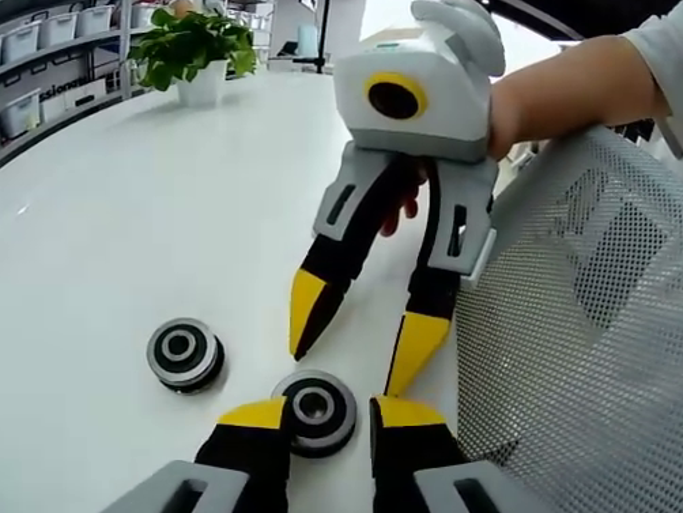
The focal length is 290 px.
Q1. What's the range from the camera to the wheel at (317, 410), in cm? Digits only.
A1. 12.2

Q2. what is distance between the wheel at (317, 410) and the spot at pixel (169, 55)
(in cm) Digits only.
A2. 80.1

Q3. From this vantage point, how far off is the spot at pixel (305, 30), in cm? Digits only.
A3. 153.1

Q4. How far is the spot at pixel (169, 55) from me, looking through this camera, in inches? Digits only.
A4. 19.2

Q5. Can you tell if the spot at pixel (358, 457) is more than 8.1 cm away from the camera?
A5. yep

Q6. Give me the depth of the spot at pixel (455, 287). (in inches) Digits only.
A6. 5.0

